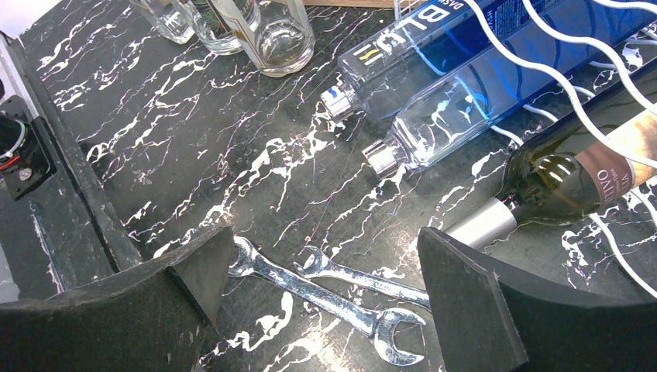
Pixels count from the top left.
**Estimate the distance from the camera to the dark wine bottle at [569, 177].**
about 0.245 metres

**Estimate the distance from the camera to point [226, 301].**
about 0.350 metres

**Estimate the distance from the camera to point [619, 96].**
about 0.261 metres

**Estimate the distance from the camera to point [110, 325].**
about 0.066 metres

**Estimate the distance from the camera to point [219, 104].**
about 0.445 metres

